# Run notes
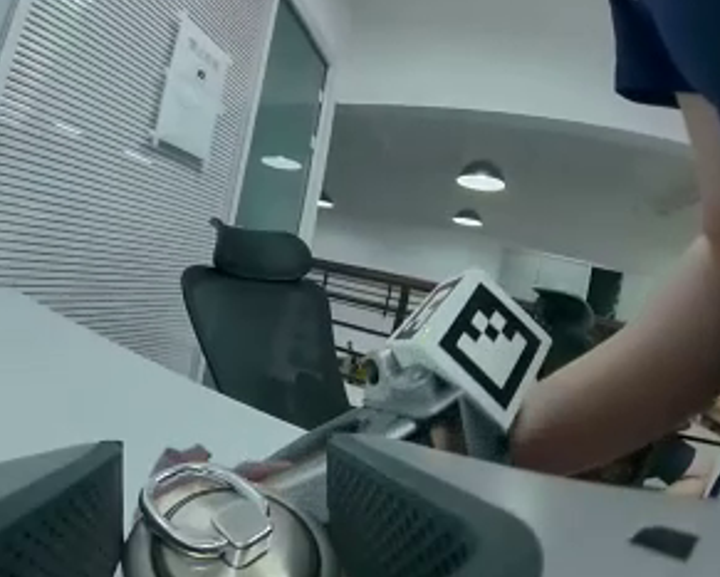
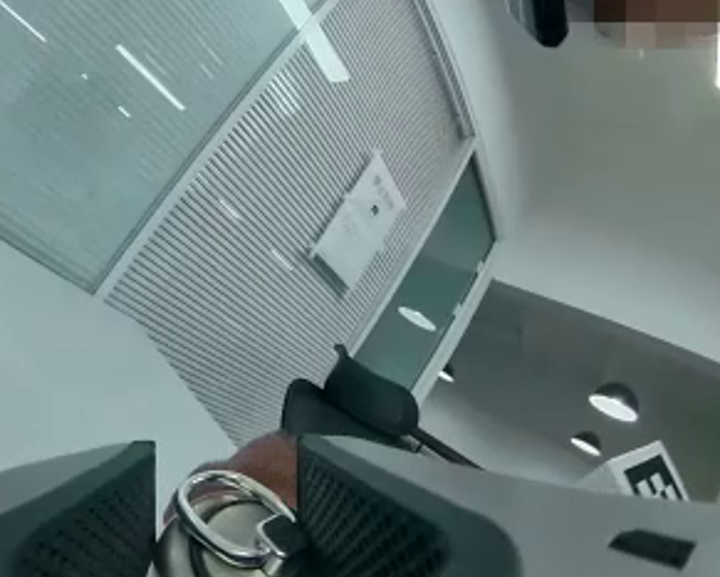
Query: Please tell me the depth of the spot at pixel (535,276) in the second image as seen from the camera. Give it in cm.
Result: 259.5 centimeters
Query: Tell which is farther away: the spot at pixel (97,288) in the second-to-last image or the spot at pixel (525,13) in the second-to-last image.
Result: the spot at pixel (525,13) in the second-to-last image
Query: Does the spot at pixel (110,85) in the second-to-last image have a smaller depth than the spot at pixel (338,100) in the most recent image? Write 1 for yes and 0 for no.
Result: 1
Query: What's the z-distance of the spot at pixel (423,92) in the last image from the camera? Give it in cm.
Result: 153.5 centimeters
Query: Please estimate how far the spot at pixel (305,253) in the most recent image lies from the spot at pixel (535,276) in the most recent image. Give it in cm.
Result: 190.9 centimeters
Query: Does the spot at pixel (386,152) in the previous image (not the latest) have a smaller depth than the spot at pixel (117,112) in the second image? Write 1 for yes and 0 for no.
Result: 0
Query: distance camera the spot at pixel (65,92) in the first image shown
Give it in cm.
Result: 64.6 centimeters
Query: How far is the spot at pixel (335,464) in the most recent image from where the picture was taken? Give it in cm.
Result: 8.6 centimeters
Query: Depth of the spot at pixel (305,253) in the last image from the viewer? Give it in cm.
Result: 125.9 centimeters
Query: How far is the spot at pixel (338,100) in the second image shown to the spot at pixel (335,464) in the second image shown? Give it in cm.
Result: 126.4 centimeters
